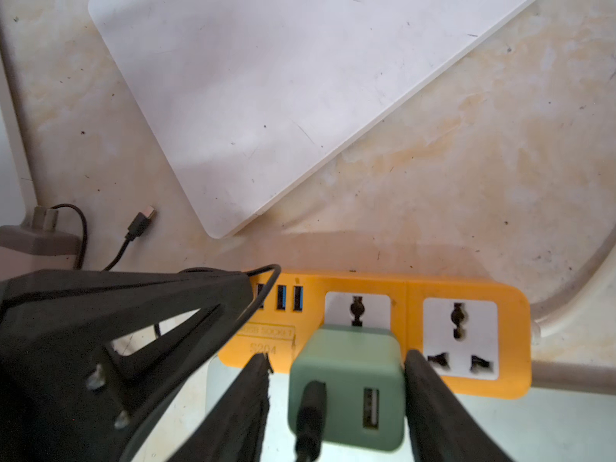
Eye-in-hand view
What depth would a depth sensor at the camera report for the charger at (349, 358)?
About 9 centimetres.

